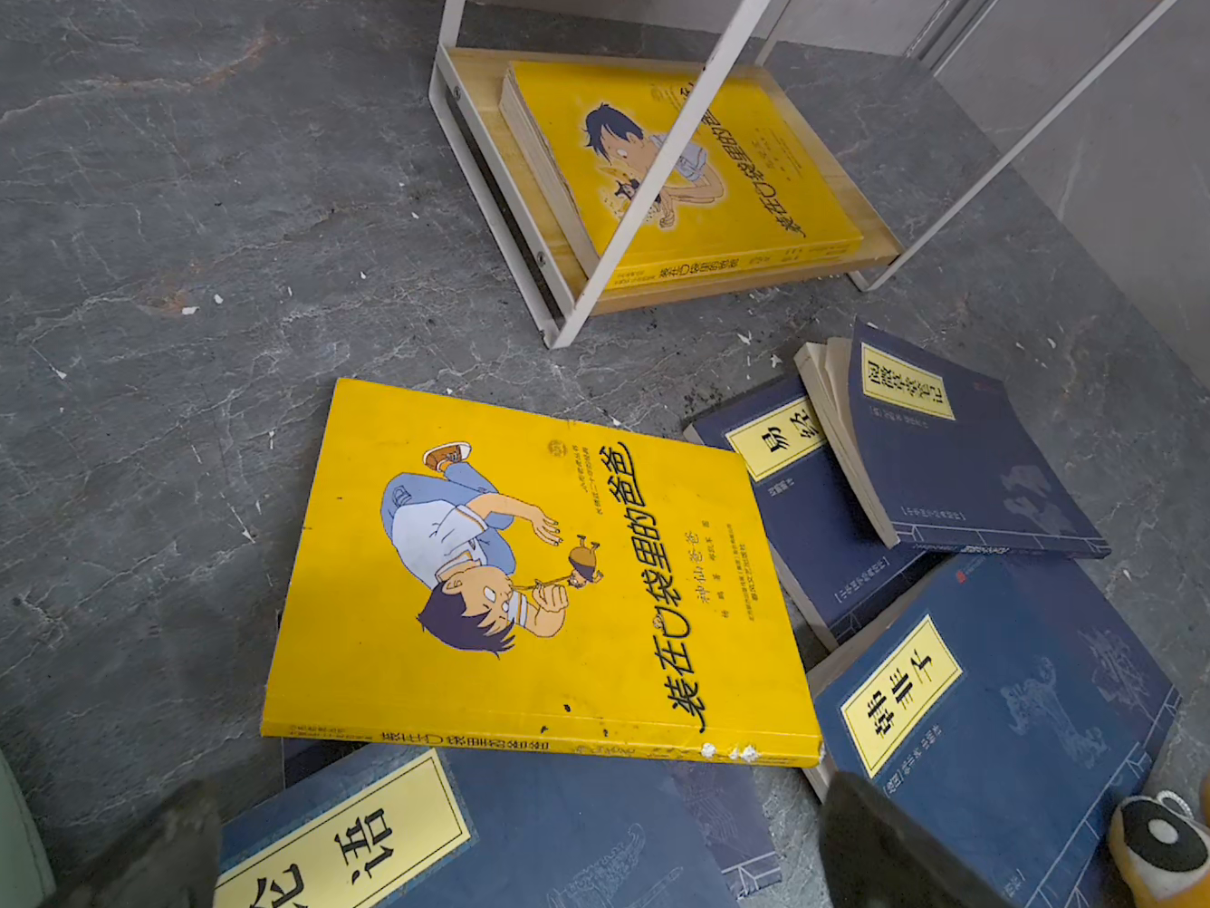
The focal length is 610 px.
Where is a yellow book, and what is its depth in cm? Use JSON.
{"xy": [532, 593], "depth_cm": 24.6}
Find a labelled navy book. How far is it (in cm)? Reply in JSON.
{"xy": [955, 483], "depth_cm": 35.8}
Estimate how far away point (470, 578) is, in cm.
24.2
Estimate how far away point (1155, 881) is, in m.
0.27
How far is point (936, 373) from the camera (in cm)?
40.4
